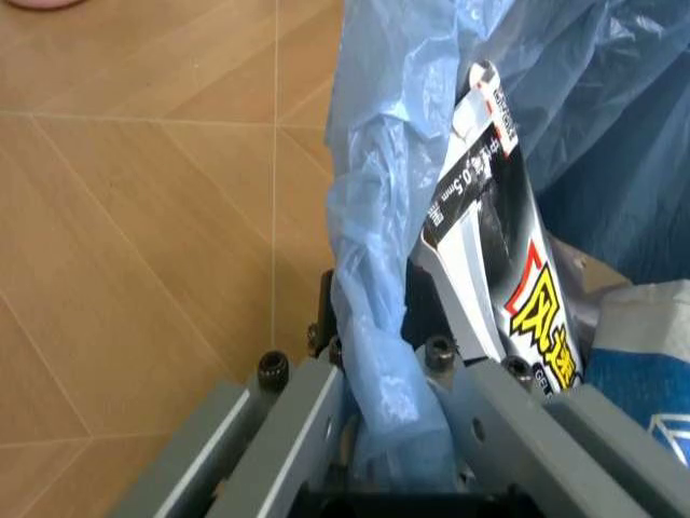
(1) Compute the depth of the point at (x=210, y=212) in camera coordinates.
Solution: About 0.548 m
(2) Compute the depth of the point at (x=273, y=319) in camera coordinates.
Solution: About 0.490 m
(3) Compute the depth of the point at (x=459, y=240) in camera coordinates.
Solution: About 0.119 m
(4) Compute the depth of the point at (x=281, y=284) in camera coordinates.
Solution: About 0.514 m
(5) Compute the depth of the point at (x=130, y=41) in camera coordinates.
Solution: About 0.688 m
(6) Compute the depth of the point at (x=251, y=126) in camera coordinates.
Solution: About 0.634 m
